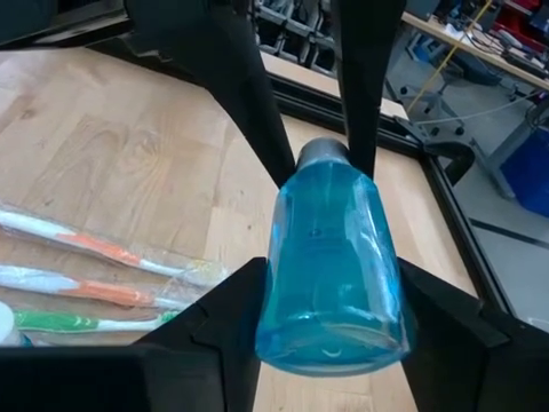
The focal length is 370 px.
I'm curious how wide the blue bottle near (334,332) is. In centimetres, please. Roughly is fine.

3 centimetres

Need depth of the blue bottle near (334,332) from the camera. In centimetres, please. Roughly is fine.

8 centimetres

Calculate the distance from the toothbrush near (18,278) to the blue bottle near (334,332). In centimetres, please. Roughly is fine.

24 centimetres

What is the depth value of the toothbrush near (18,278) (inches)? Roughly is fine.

9 inches

